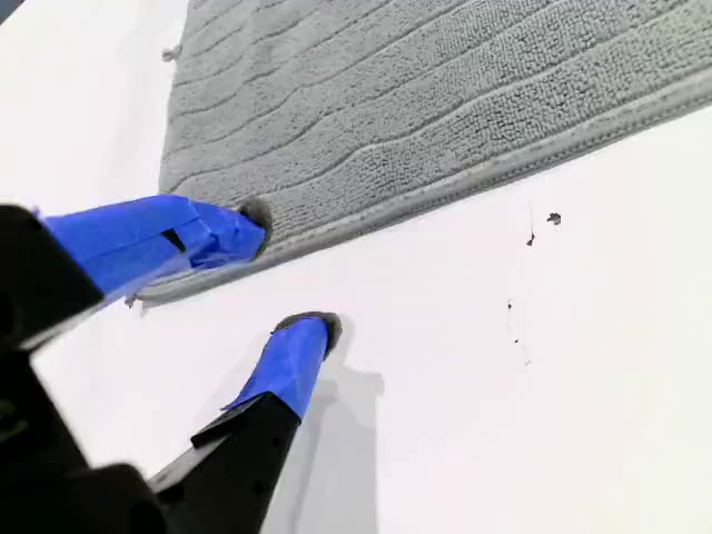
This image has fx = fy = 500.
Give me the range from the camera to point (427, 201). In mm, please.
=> 156
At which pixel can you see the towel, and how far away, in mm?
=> (423, 100), 168 millimeters
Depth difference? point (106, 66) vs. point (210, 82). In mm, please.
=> 78
